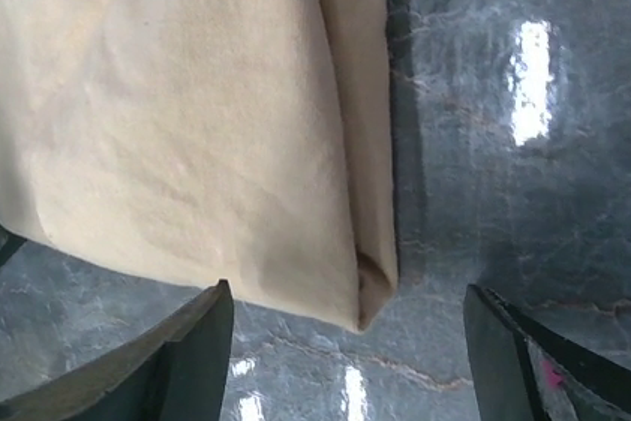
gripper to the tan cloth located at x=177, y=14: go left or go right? Left!
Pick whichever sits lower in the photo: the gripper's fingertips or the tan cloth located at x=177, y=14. The gripper's fingertips
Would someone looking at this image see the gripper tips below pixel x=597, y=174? Yes
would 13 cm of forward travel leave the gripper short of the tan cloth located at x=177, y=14 no
